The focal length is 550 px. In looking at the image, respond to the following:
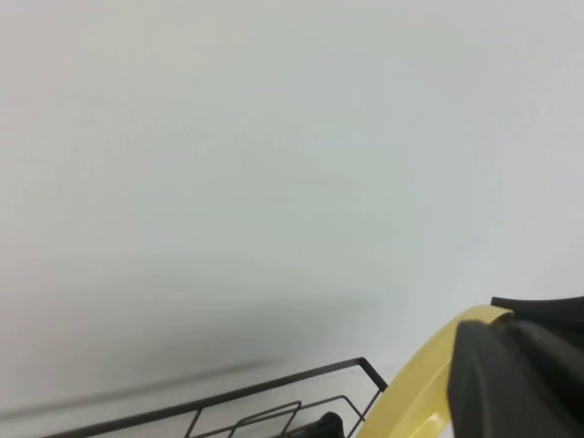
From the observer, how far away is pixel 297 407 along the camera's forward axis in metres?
0.666

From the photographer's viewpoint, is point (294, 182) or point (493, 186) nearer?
point (294, 182)

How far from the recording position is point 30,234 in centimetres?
39.0

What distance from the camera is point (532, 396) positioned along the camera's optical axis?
8.0 centimetres

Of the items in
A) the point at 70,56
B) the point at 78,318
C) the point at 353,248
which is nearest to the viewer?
the point at 70,56

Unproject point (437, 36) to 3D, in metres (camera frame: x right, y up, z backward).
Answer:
(0.124, 0.162, -0.464)

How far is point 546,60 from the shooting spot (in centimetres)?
53.9

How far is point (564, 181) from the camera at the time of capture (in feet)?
2.204

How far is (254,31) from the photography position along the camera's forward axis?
387 millimetres

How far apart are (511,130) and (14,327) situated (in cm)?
49.7

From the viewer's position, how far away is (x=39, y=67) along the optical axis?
336 millimetres

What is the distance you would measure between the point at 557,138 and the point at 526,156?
41 millimetres

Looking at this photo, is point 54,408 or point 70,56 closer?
point 70,56

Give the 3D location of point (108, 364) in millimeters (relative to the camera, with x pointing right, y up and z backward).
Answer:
(-163, -120, -503)

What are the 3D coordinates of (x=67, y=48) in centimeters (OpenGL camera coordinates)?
(-13.4, 11.1, -33.8)

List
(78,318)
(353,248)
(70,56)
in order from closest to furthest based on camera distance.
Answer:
(70,56), (78,318), (353,248)

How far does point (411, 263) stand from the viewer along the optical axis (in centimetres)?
63.2

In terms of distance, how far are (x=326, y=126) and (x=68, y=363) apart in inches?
11.80

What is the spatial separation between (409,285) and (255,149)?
299 millimetres

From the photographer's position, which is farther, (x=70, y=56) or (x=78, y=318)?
(x=78, y=318)

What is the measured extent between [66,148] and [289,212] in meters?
0.200

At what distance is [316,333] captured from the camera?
0.625 metres

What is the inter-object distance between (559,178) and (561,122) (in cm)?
8.5
